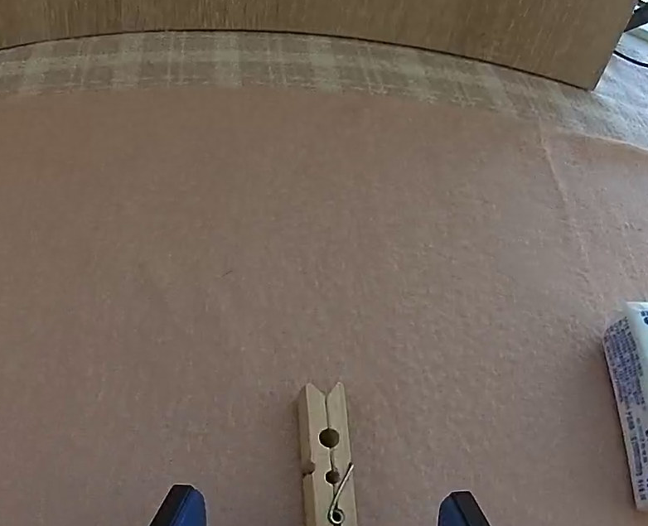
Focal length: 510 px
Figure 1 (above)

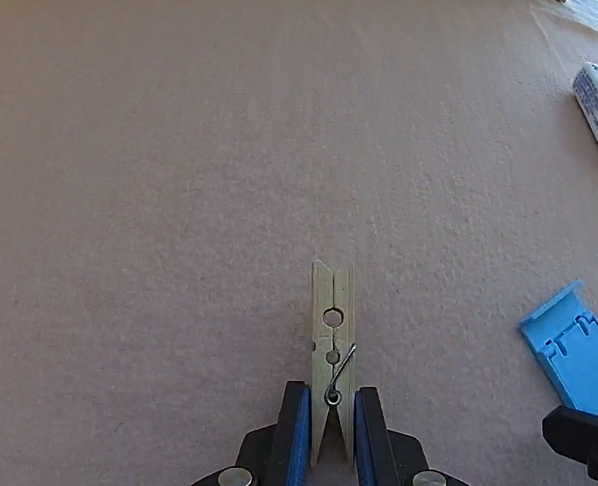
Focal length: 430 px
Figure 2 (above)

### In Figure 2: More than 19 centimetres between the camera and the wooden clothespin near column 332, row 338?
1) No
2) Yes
1)

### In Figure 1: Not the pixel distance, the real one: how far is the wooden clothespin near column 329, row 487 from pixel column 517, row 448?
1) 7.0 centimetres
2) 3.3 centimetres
1)

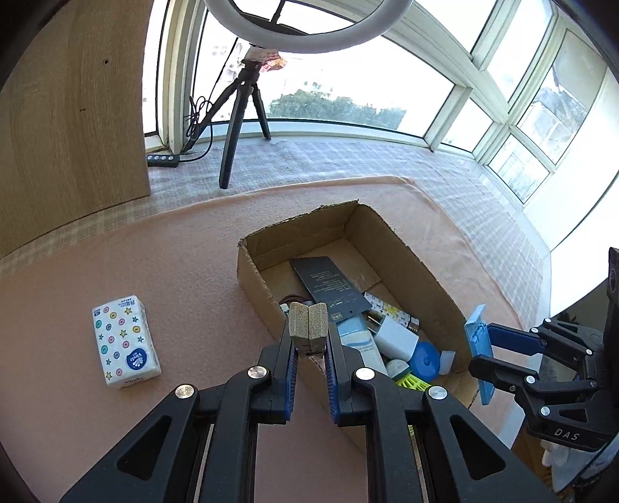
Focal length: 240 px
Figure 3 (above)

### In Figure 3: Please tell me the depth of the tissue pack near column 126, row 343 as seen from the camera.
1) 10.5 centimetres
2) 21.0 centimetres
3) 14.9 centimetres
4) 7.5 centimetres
3)

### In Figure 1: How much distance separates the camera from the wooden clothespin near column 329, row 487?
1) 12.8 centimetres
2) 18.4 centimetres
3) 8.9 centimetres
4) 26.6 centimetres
1)

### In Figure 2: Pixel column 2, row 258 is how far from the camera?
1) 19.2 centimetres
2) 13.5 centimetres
2)

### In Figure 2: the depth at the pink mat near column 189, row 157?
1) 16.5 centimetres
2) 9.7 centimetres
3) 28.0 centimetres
1)

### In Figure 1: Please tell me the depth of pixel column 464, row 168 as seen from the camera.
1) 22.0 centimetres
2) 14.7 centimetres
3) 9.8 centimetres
1)

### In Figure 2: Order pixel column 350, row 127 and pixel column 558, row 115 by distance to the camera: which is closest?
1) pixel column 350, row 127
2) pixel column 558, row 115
1)

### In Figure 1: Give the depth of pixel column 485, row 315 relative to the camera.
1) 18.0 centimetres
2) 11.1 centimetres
1)

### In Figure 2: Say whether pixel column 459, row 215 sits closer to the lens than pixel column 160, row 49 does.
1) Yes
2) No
1)

